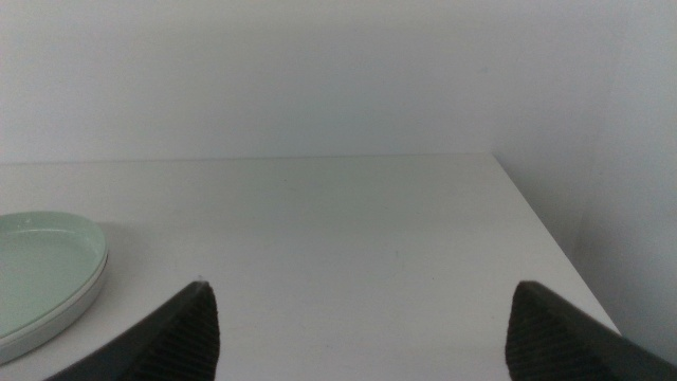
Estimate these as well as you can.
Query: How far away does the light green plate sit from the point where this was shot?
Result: 432 millimeters
